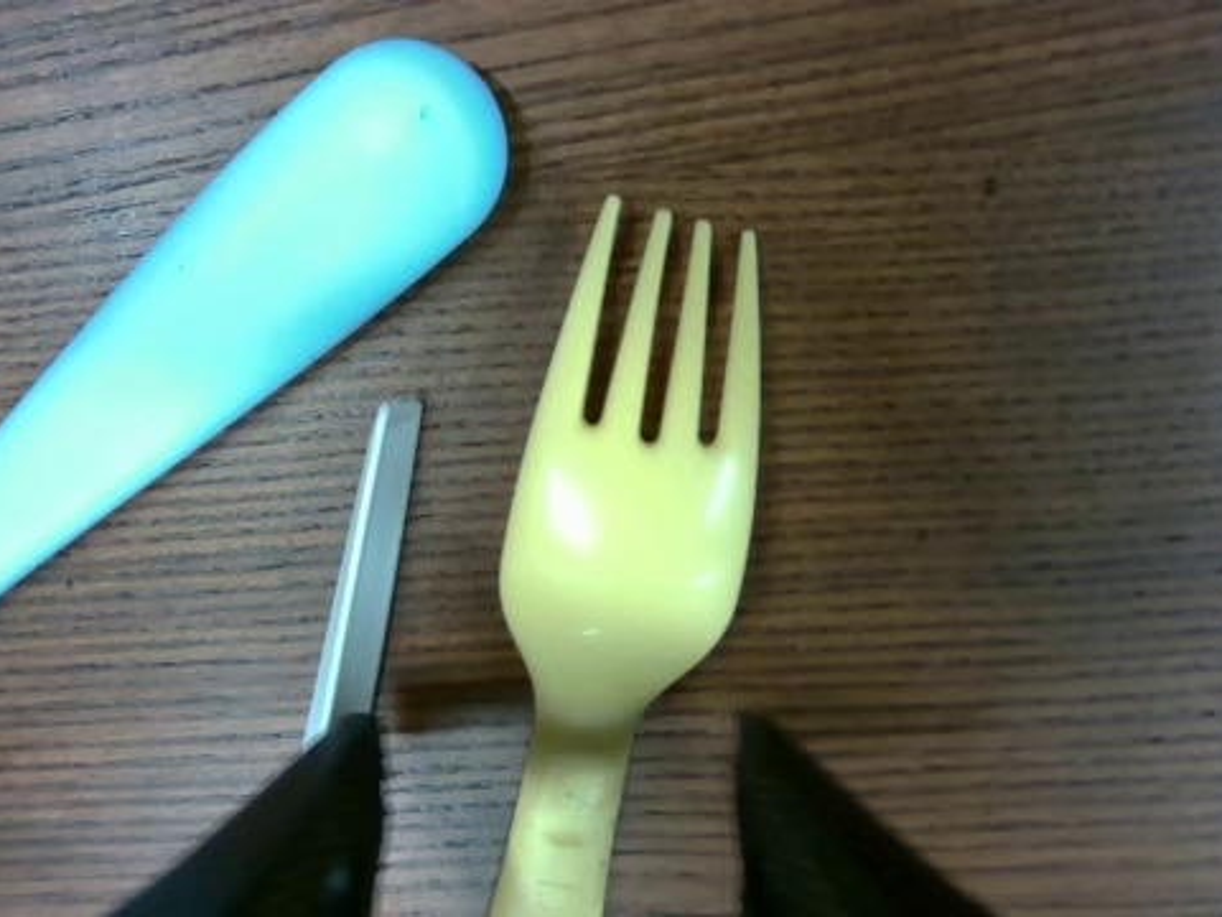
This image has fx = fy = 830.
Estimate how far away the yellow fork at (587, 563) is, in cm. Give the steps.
Actual span ≈ 2.5 cm
Edges: (505, 545), (736, 597)
Span in pixels = √((736 − 505)² + (597 − 545)²) = 237 px
Distance = focal length × actual span / span in pixels = 830 × 2.5 / 237 = 8.8 cm
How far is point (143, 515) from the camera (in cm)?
10.1
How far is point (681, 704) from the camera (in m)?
0.104
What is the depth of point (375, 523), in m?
0.100
